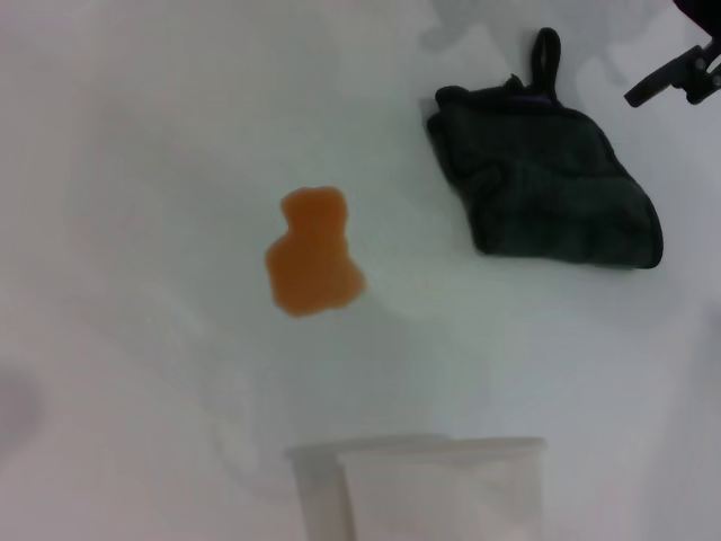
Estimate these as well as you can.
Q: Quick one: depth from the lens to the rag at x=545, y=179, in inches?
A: 12.7 in
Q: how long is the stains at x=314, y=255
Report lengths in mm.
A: 55 mm
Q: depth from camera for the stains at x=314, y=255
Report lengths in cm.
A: 29.1 cm
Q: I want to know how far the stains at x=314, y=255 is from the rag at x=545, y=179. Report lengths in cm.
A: 11.7 cm
